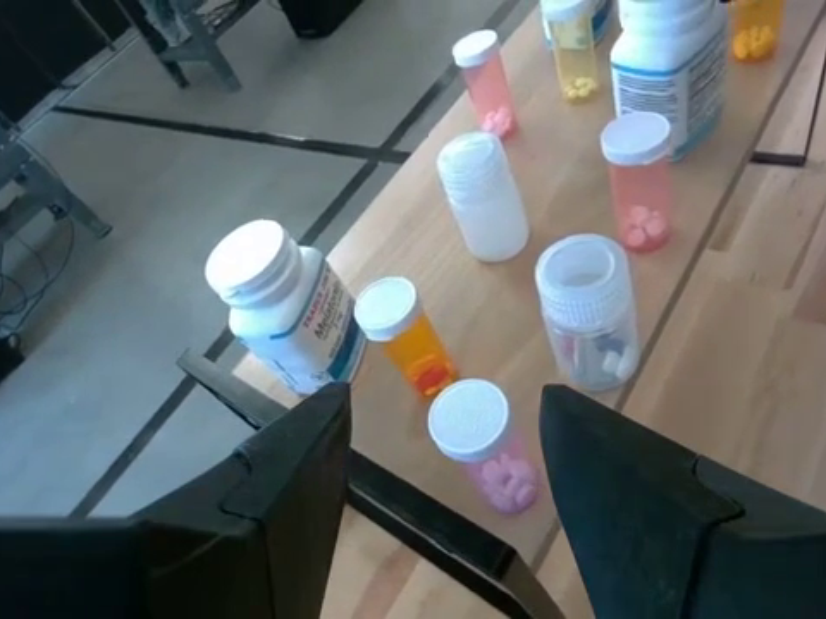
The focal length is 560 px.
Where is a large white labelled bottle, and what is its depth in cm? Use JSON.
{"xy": [272, 277], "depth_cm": 23.0}
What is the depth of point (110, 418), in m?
1.933
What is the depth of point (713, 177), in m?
0.276
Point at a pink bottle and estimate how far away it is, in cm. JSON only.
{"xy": [635, 134], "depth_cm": 22.9}
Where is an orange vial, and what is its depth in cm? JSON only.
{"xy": [391, 317], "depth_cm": 21.3}
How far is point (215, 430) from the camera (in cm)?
170.0
